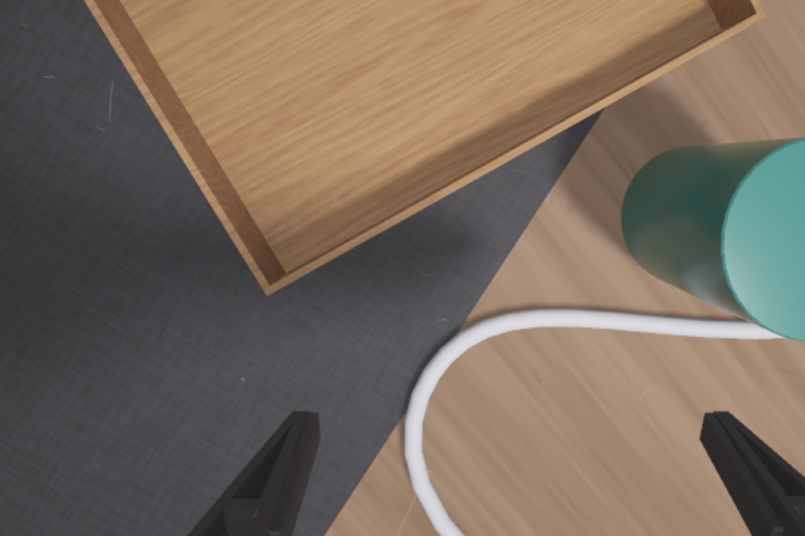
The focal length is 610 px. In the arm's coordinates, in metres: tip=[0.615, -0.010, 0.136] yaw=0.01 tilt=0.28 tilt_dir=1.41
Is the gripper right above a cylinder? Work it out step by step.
Cylinder: at (776, 231)
Where the gripper would land: (471, 308)
Offset right in the image: about 0.067 m
Offset up in the image: about 0.036 m
Image right, in the arm's axes = (cos(yaw), sin(yaw)) = (cos(0.01), sin(0.01)) = (1.000, 0.010)
Image up, in the arm's axes = (-sin(yaw), cos(yaw)) = (-0.010, 1.000)
Move = offset right * image right + offset up * image up = 0.067 * (1.000, 0.010) + 0.036 * (-0.010, 1.000) = (0.067, 0.037) m
New position = tip + move = (0.615, -0.010) + (0.067, 0.037) = (0.682, 0.027) m
Distance to move = sqrt(0.067^2 + 0.037^2) = 0.077 m
Lined up (within 0.02 m)? 0.077 >= 0.02, so no
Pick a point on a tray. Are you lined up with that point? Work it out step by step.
Tray: at (383, 20)
Where the gripper would land: (471, 308)
Offset right in the image: about -0.033 m
Offset up in the image: about 0.099 m
Image right, in the arm's axes = (cos(yaw), sin(yaw)) = (cos(0.01), sin(0.01)) = (1.000, 0.010)
Image up, in the arm's axes = (-sin(yaw), cos(yaw)) = (-0.010, 1.000)
Move = offset right * image right + offset up * image up = -0.033 * (1.000, 0.010) + 0.099 * (-0.010, 1.000) = (-0.034, 0.099) m
New position = tip + move = (0.615, -0.010) + (-0.034, 0.099) = (0.581, 0.089) m
Distance to move = sqrt((-0.034)^2 + 0.099^2) = 0.105 m
Lined up (within 0.02 m)? 0.105 >= 0.02, so no
